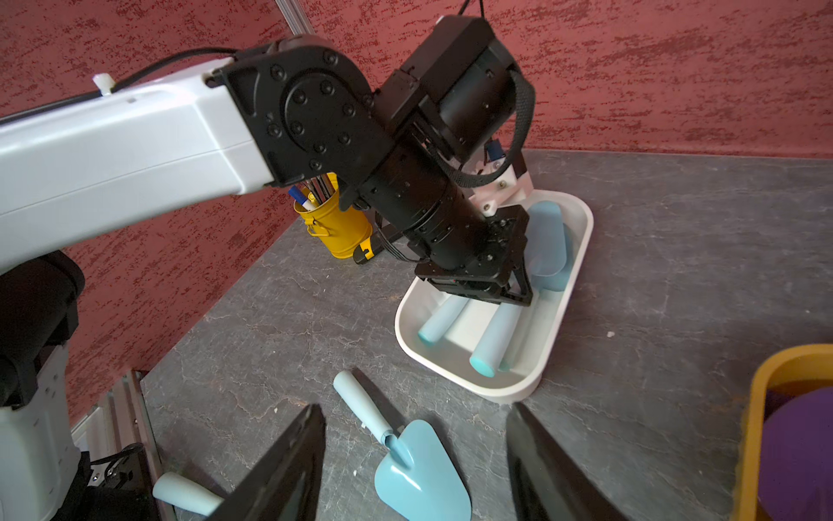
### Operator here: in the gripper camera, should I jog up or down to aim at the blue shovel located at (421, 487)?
down

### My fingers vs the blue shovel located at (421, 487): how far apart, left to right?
8 mm right

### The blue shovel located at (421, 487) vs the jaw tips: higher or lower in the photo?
lower

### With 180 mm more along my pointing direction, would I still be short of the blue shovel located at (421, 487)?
no

